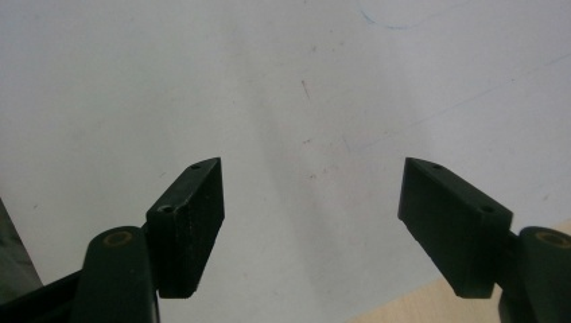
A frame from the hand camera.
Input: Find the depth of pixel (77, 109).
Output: 213 millimeters
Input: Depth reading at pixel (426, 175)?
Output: 89 millimeters
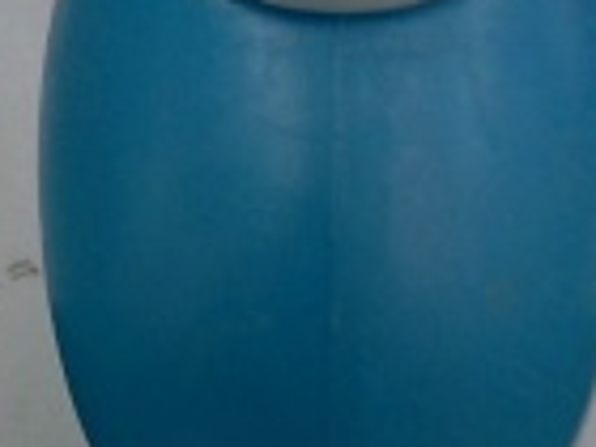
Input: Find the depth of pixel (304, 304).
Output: 67 millimeters
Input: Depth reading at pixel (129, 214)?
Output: 70 millimeters
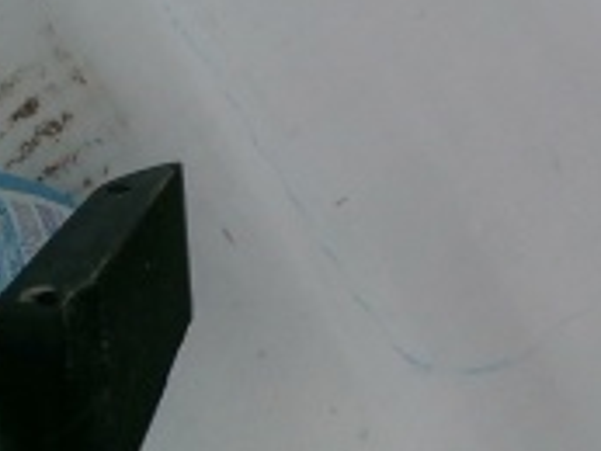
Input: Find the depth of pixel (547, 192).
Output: 252 millimeters
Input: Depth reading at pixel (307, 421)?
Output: 251 millimeters
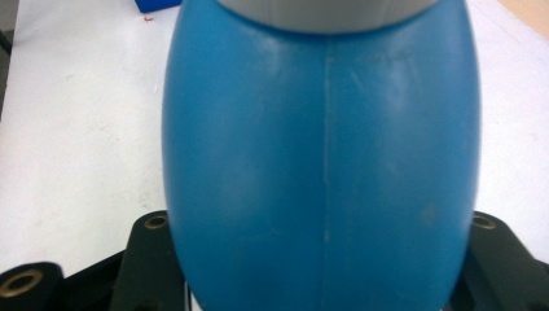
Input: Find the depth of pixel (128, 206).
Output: 206 millimeters
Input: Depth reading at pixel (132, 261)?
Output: 68 millimeters
